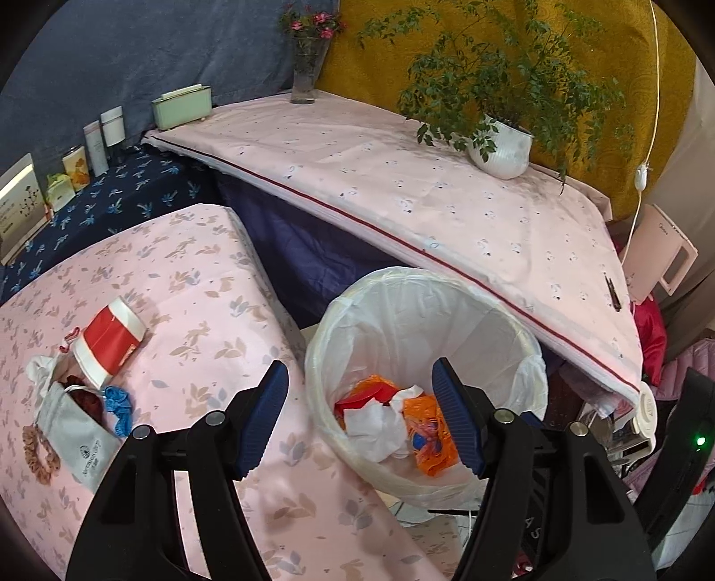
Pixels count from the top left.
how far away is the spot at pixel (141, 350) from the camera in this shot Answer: approx. 22.2 cm
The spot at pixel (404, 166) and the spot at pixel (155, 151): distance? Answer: approx. 81.8 cm
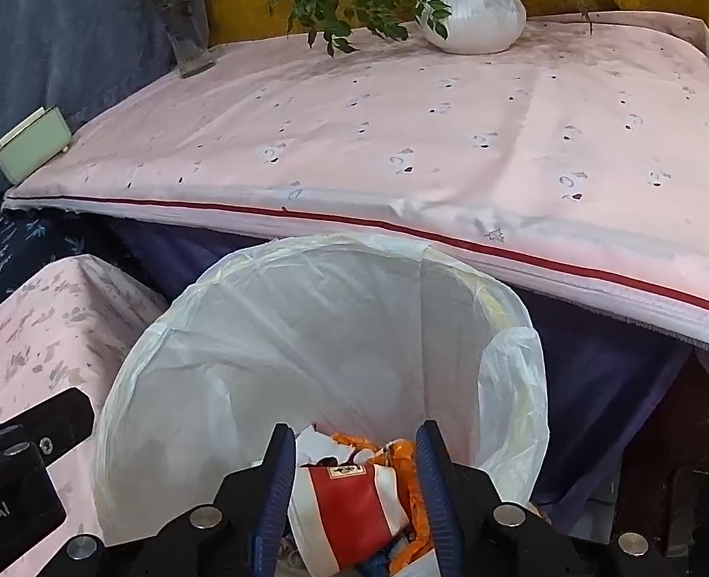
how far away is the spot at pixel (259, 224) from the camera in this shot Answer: approx. 33.3 cm
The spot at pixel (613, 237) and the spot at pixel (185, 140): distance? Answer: approx. 49.5 cm
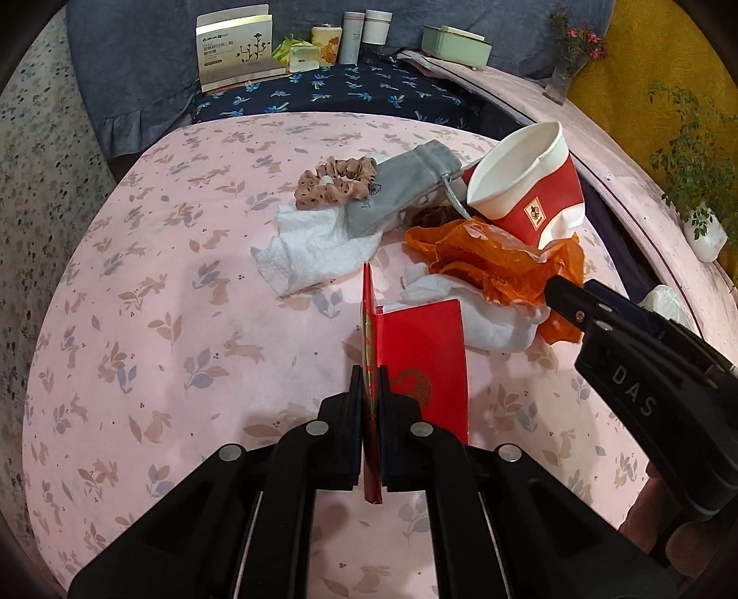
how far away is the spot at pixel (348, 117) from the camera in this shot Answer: approx. 35.3 cm
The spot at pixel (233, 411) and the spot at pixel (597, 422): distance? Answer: approx. 28.2 cm
